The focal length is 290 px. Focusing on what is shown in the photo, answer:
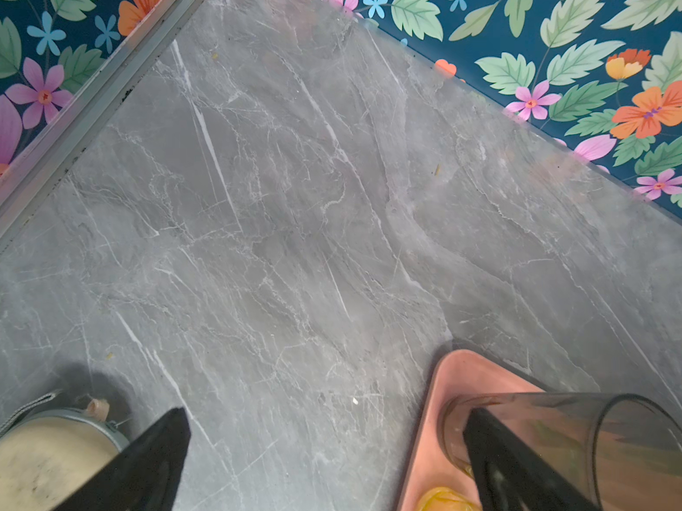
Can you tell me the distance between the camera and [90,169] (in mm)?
248

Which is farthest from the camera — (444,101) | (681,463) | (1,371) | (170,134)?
(444,101)

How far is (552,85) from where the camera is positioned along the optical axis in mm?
398

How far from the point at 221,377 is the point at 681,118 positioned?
60.4cm

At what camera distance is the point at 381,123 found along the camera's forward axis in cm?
35.2

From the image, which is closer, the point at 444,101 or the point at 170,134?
the point at 170,134

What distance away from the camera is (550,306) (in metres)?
0.346

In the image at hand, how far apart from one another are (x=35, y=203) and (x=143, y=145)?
0.303ft

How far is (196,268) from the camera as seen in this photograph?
249 mm

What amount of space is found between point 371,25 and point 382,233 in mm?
284

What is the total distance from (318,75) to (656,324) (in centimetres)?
52.0

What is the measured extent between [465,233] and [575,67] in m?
0.252

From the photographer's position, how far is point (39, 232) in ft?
0.736

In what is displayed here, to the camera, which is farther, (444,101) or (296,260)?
(444,101)

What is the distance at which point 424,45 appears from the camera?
0.405 meters

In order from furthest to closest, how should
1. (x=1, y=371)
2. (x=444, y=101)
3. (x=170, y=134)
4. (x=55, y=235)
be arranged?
(x=444, y=101)
(x=170, y=134)
(x=55, y=235)
(x=1, y=371)

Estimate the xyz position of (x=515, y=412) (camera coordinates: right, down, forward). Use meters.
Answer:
(0.117, 0.099, 0.199)

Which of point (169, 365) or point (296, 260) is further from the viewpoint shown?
point (296, 260)

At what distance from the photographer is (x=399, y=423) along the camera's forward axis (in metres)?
0.261

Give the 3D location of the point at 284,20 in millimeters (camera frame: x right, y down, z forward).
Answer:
(-69, -267, 354)

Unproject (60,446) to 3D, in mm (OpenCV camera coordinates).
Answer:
(-159, 101, 161)

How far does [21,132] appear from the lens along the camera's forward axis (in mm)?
271

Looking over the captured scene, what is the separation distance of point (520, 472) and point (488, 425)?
15 millimetres
